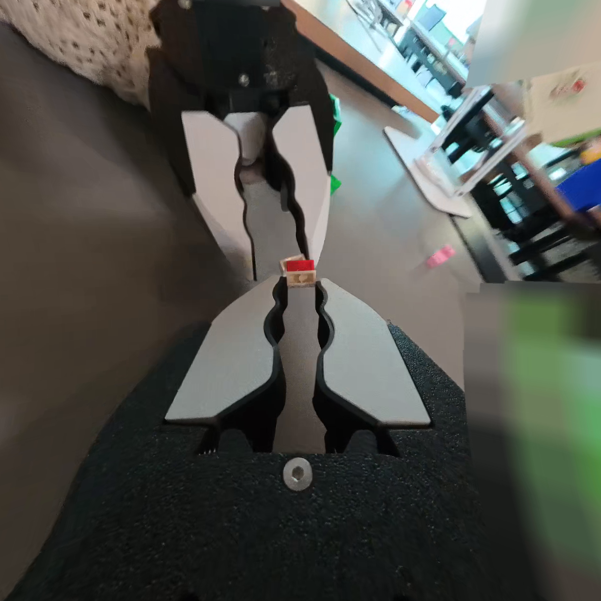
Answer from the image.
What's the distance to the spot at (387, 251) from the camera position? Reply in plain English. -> The distance from the camera to the spot at (387, 251) is 12.0 inches.
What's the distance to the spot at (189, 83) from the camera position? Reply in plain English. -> The distance from the camera to the spot at (189, 83) is 5.0 inches.
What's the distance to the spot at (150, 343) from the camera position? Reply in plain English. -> The distance from the camera to the spot at (150, 343) is 5.5 inches.
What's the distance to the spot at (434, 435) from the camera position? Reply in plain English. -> The distance from the camera to the spot at (434, 435) is 2.4 inches.
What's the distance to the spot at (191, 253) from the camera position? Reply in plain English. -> The distance from the camera to the spot at (191, 253) is 7.0 inches.
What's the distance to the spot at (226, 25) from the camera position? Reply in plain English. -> The distance from the camera to the spot at (226, 25) is 5.1 inches.
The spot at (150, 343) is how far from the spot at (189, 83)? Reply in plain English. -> The vector from the spot at (189, 83) to the spot at (150, 343) has a length of 5.4 inches.
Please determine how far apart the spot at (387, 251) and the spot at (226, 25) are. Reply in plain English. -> The 3D distance between the spot at (387, 251) and the spot at (226, 25) comes to 9.5 inches.
